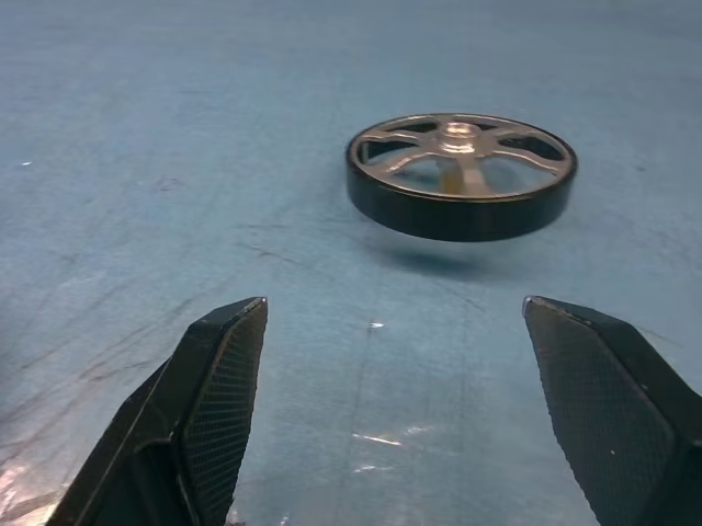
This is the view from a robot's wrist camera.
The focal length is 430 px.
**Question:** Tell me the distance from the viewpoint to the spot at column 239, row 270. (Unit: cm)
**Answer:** 16.3

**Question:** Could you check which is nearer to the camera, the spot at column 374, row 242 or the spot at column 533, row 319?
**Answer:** spot at column 533, row 319

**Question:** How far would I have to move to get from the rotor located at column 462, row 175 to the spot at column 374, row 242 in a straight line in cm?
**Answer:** 4.2

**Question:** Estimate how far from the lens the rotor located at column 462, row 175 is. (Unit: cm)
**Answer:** 16.4

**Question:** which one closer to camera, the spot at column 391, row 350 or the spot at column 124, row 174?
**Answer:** spot at column 391, row 350

